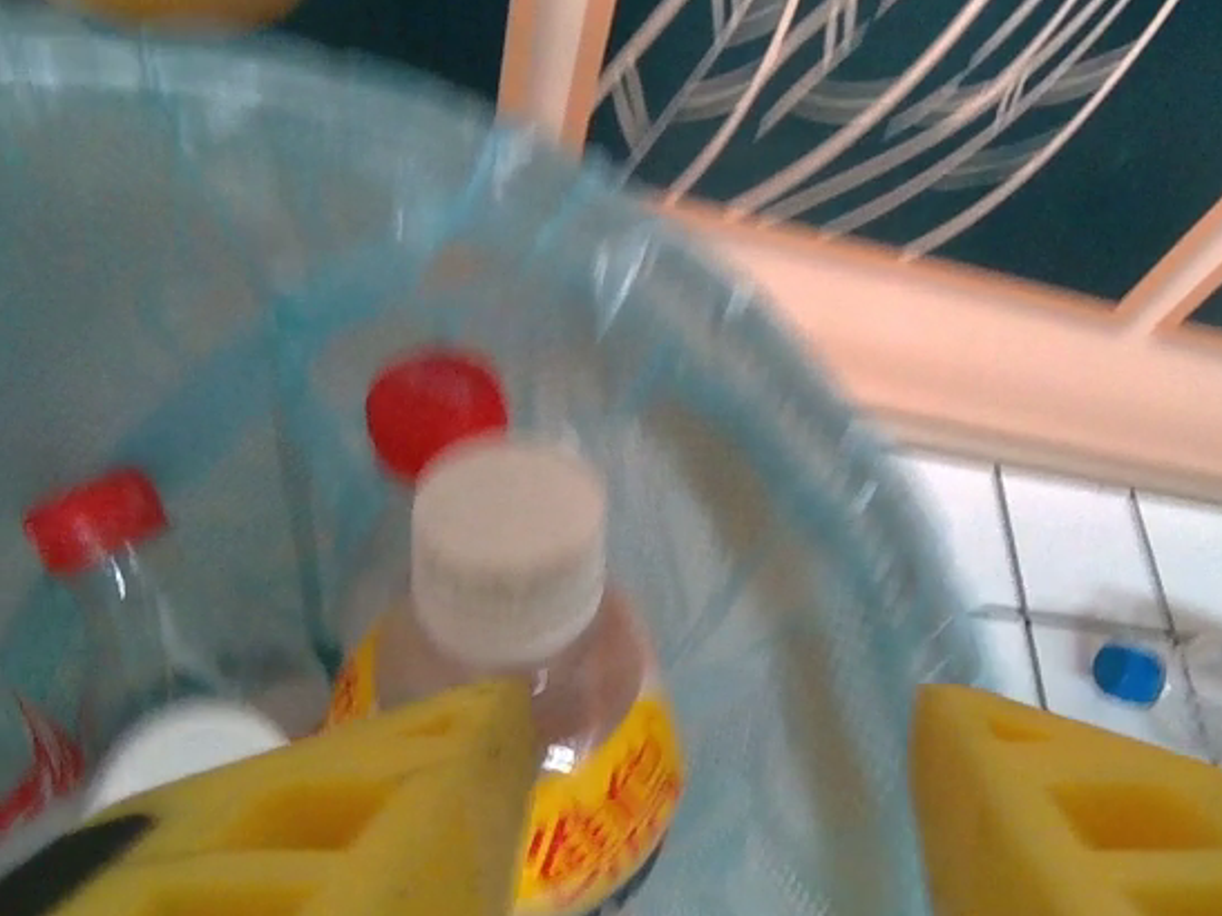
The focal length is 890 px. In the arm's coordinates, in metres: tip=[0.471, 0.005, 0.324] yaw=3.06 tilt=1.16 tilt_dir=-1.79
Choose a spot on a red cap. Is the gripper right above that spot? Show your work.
Red cap: pixel (112, 510)
Spot straight below the gripper: (589, 861)
Error right in the image ≈ -0.121 m
Error up in the image ≈ 0.090 m
Image right, in the arm's axes = (cos(yaw), sin(yaw)) = (cos(3.06), sin(3.06)) = (-0.997, 0.082)
Image up, in the arm's axes = (-sin(yaw), cos(yaw)) = (-0.082, -0.997)
Move = error right × image right + error up × image up = -0.121 × (-0.997, 0.082) + 0.090 × (-0.082, -0.997) = (0.113, -0.100) m
Target = tip + move = (0.471, 0.005) + (0.113, -0.100) = (0.584, -0.095) m
Distance to move = √(0.113² + (-0.100)²) = 0.151 m
Lined up (within 0.02 m)? 0.151 ≥ 0.02, so no
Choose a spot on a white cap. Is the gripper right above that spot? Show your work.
White cap: pixel (510, 510)
Spot straight below the gripper: (589, 861)
Error right in the image ≈ -0.024 m
Error up in the image ≈ 0.039 m
Image right, in the arm's axes = (cos(yaw), sin(yaw)) = (cos(3.06), sin(3.06)) = (-0.997, 0.082)
Image up, in the arm's axes = (-sin(yaw), cos(yaw)) = (-0.082, -0.997)
Move = error right × image right + error up × image up = -0.024 × (-0.997, 0.082) + 0.039 × (-0.082, -0.997) = (0.021, -0.041) m
Target = tip + move = (0.471, 0.005) + (0.021, -0.041) = (0.492, -0.036) m
Distance to move = √(0.021² + (-0.041)²) = 0.046 m
Lined up (within 0.02 m)? 0.046 ≥ 0.02, so no
